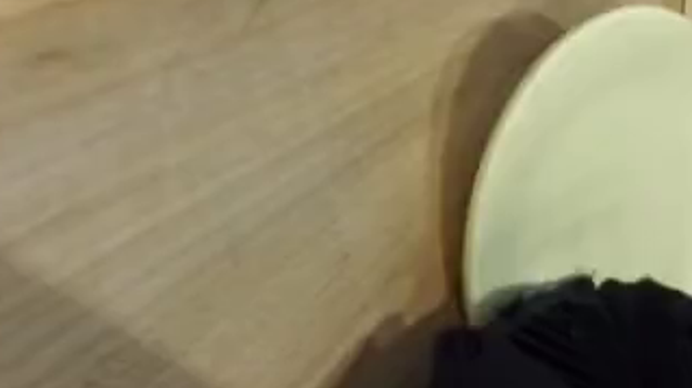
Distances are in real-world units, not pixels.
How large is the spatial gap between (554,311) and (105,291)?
0.323ft

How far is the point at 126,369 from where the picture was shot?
113 millimetres

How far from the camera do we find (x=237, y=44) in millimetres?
133

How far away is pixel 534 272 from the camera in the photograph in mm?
187

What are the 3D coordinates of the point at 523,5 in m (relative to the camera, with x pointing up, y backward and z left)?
(0.051, -0.212, -0.048)

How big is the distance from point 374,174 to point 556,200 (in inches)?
2.21

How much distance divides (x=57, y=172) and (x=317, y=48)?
57mm

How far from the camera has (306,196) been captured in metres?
0.143

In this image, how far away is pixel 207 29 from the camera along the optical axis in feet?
0.419

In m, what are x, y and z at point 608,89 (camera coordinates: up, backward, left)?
(0.026, -0.192, -0.065)

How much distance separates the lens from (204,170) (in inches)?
4.95

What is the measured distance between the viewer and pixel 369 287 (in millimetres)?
155

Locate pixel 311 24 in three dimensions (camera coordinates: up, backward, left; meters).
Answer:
(0.031, -0.147, 0.006)

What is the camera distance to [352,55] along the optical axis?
0.155 metres

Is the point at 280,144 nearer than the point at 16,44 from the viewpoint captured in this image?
No

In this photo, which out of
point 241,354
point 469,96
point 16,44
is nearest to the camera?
point 16,44

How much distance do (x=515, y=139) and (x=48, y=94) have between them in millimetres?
112

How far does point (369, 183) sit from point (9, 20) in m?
0.073

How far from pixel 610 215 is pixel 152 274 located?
4.94 inches

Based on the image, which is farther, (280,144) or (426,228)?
(426,228)

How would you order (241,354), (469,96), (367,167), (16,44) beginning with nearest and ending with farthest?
(16,44)
(241,354)
(367,167)
(469,96)

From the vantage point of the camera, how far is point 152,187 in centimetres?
11.8

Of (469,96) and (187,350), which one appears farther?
(469,96)
